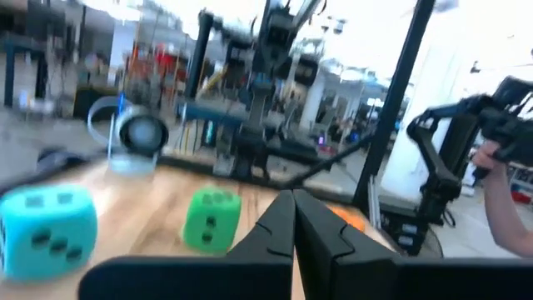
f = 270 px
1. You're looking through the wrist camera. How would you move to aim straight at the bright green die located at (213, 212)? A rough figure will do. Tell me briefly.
0.09 metres to the left and 0.17 metres down, then it's aligned.
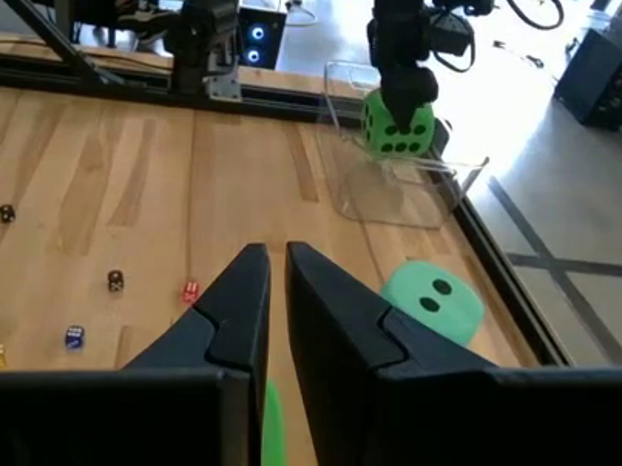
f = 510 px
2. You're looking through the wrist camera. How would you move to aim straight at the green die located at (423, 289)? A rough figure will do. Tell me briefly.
0.15 metres to the right and 0.18 metres down, then it's aligned.
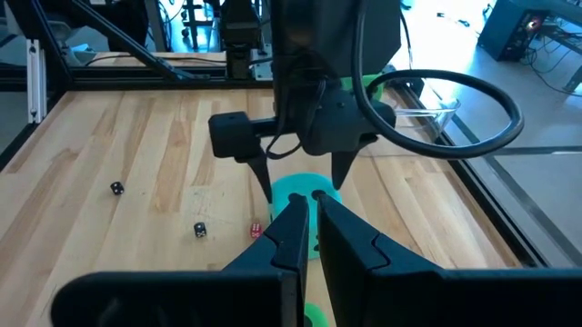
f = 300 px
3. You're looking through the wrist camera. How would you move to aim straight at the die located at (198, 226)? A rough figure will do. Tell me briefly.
0.13 metres to the left and 0.16 metres down, then it's aligned.
